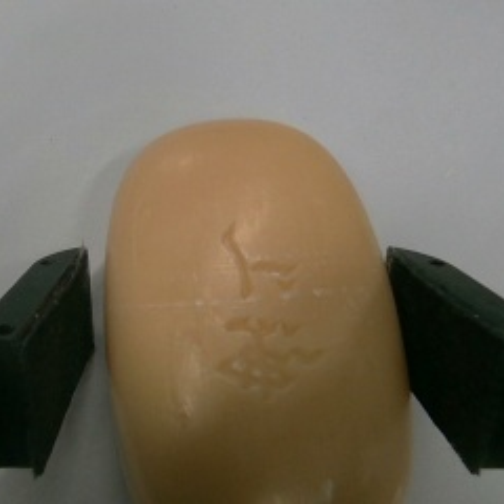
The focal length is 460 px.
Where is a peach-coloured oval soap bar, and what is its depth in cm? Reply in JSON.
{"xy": [257, 351], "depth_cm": 7.4}
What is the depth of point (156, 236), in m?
0.081
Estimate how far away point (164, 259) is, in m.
0.079
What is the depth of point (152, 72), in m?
0.128
